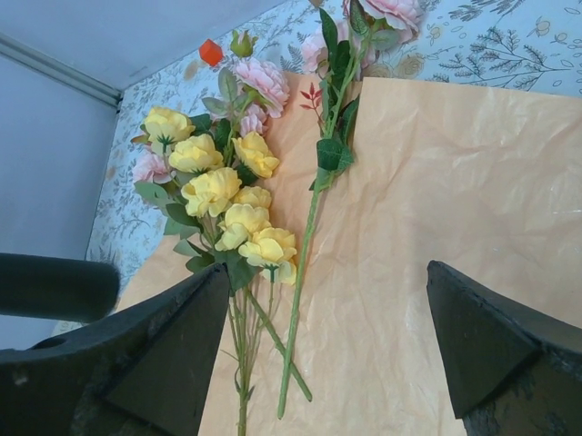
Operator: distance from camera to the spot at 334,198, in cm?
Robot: 40.1
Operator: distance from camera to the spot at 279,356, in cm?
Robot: 40.0
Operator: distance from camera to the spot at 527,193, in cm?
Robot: 25.7
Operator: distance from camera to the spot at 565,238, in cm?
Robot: 23.8
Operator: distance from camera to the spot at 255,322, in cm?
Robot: 43.1
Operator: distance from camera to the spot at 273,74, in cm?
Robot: 44.9
